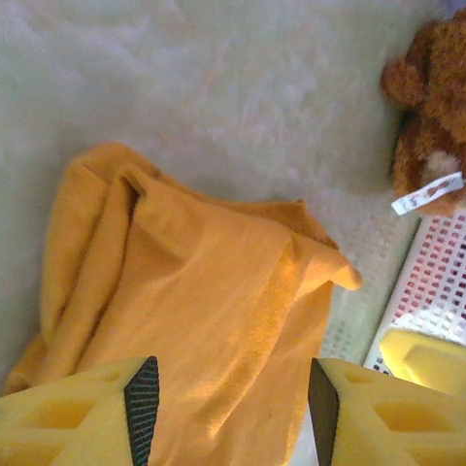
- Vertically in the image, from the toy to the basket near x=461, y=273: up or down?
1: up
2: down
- 2: down
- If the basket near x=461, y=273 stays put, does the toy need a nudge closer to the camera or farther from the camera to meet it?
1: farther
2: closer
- 1: farther
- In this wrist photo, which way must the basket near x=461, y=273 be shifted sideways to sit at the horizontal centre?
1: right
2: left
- 2: left
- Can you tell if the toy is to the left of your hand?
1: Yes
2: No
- 2: No
